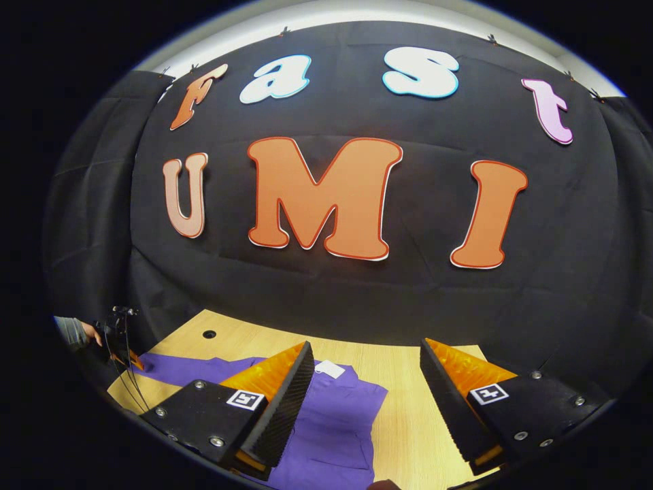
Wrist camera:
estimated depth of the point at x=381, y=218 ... 453 mm
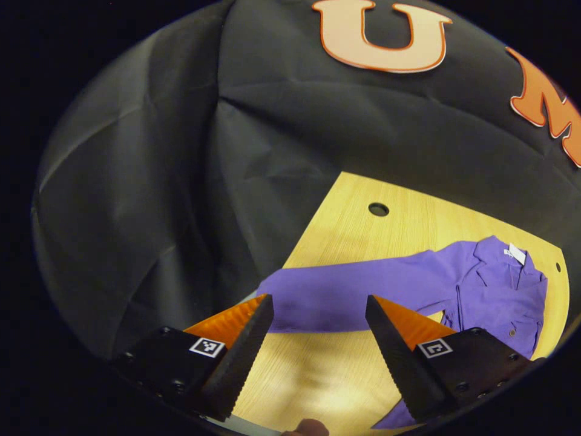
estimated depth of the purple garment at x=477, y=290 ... 231 mm
